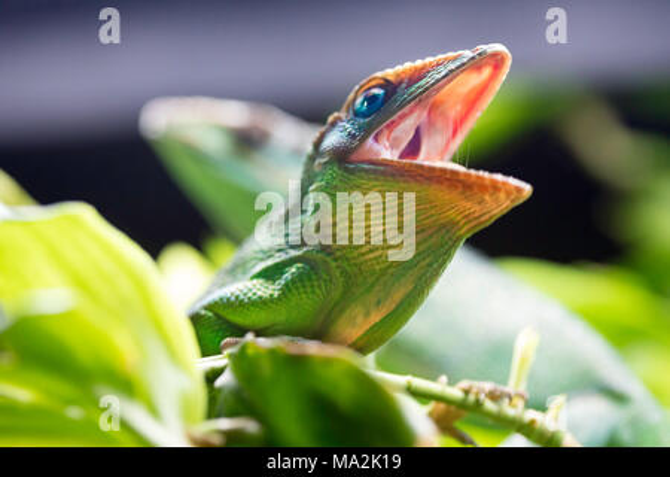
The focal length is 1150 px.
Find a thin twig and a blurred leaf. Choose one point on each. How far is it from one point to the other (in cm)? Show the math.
Thin twig: at (486, 409), depth ≈ 19.8 cm
Blurred leaf: at (314, 395), depth ≈ 17.7 cm
Gap across the image ≈ 2.9 cm
Depth gap = 19.8 - 17.7 = 2.1 cm
Total distance = √(gap across the image² + depth gap²) = √(2.9² + 2.1²) = 3.6 cm
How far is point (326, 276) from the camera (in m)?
0.231
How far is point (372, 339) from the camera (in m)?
0.232
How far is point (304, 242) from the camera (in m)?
0.238
